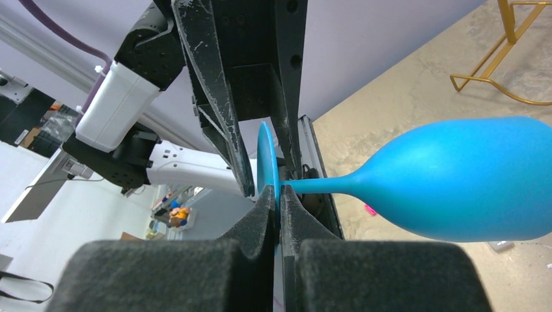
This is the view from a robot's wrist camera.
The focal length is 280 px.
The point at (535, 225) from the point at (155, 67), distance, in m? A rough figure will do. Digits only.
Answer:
0.32
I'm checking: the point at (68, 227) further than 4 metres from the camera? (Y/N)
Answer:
N
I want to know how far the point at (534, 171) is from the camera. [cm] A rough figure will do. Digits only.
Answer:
13
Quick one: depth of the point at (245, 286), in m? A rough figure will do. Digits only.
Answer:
0.04
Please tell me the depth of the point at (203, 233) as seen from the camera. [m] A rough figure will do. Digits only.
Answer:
0.80
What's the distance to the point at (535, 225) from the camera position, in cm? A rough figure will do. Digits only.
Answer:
14
